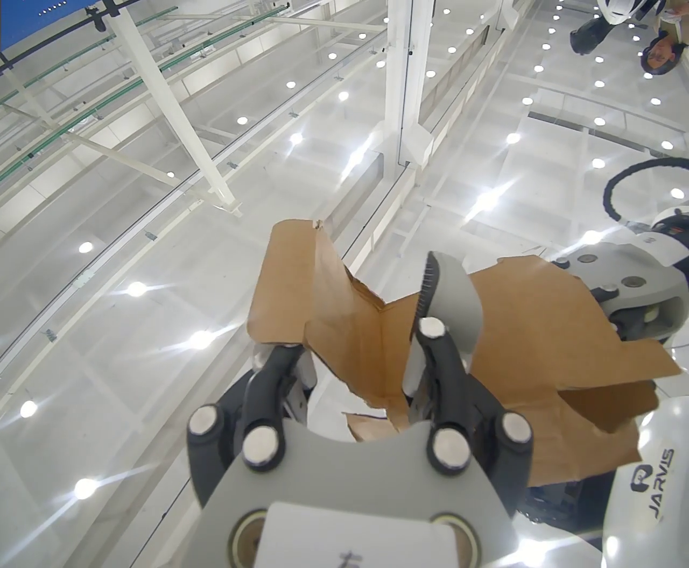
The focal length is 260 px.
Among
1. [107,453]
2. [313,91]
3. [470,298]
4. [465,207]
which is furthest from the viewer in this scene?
[313,91]

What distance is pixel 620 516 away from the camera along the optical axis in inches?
10.40

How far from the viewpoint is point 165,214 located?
392.0cm

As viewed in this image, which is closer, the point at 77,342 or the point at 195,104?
the point at 77,342

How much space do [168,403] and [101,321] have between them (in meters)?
1.487

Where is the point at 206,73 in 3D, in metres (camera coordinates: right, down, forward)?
(-2.575, -3.536, 4.260)

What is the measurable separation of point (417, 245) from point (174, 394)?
3999mm

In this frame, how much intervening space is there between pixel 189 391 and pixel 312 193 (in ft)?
11.332

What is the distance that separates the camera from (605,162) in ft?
12.373

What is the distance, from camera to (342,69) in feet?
16.442

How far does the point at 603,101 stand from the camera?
13.357 feet

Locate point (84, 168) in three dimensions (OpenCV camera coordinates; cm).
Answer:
(-427.5, -168.3, 369.6)

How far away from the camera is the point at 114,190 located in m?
3.891

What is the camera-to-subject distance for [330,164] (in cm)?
466.4

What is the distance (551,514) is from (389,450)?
58.9cm

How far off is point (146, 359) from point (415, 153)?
16.479 feet

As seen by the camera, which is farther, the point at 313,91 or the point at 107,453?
the point at 313,91

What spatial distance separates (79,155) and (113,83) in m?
1.258

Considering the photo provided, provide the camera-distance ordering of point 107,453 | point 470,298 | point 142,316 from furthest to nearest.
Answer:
point 142,316 > point 107,453 > point 470,298

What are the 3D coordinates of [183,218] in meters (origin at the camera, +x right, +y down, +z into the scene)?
(-2.710, -0.898, 4.015)

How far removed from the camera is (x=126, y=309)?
3.408 m

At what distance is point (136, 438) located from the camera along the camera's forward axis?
9.399 ft

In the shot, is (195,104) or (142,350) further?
(195,104)
